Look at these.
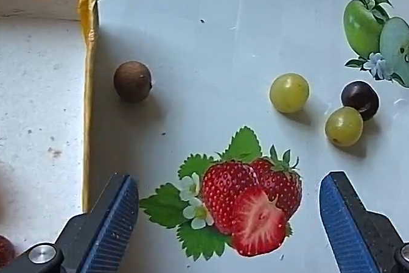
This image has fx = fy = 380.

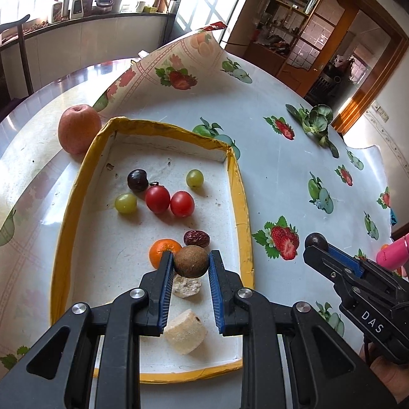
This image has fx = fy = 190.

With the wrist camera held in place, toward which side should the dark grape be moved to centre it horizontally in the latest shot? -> right
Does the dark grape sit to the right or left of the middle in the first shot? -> right
